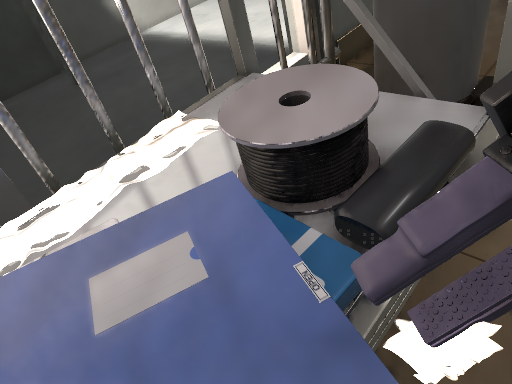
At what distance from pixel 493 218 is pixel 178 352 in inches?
7.65

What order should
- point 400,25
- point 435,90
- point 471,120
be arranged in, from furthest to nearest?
point 435,90
point 400,25
point 471,120

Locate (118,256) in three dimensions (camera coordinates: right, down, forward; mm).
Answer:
(-118, 55, 321)

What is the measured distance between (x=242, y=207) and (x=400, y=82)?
703mm

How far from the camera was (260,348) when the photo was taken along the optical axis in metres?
0.23

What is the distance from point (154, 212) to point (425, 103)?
42.2cm

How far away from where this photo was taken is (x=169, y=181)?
21.31 inches

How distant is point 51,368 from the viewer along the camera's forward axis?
0.25m

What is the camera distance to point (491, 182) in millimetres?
143

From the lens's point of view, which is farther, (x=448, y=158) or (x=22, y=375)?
(x=448, y=158)

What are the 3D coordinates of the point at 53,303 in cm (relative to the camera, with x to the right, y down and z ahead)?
(-16.0, 8.8, 29.6)

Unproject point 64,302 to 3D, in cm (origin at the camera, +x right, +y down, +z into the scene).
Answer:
(-15.0, 8.7, 29.4)

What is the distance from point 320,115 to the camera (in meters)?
0.39

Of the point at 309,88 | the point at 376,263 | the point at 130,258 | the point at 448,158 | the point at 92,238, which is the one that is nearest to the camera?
the point at 376,263

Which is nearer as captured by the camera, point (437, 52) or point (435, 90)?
point (437, 52)

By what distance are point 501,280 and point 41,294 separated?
1.057ft

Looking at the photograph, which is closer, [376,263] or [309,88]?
[376,263]

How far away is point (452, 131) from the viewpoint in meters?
0.42

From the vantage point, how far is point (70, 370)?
9.74 inches

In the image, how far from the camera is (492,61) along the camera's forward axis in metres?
1.04

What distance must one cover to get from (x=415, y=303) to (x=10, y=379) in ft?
1.65

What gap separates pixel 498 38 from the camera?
1132 millimetres

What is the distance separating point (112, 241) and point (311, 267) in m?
0.18
